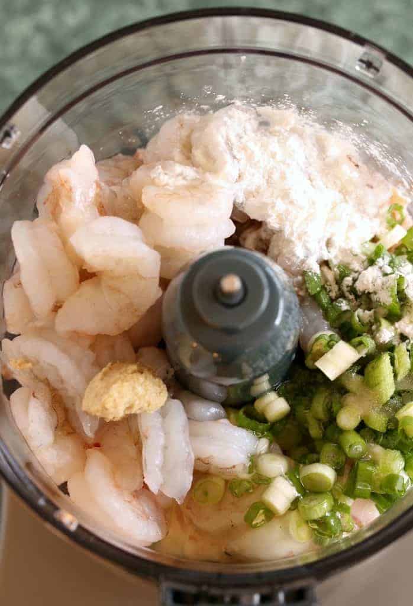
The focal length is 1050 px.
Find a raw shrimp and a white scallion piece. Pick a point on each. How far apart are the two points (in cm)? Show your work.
Raw shrimp: at (111, 280), depth ≈ 41.4 cm
White scallion piece: at (337, 360), depth ≈ 42.5 cm
Difference in the image plane ≈ 9.6 cm
Depth difference = 42.5 − 41.4 = 1.1 cm
Distance = √(difference in the image plane² + depth difference²) = √(9.6² + 1.1²) = 9.7 cm
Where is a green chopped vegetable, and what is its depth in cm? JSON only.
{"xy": [380, 378], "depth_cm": 42.3}
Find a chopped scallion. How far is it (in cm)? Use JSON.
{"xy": [317, 477], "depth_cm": 41.7}
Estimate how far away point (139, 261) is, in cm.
40.9
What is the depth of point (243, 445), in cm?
42.1
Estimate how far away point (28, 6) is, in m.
0.581
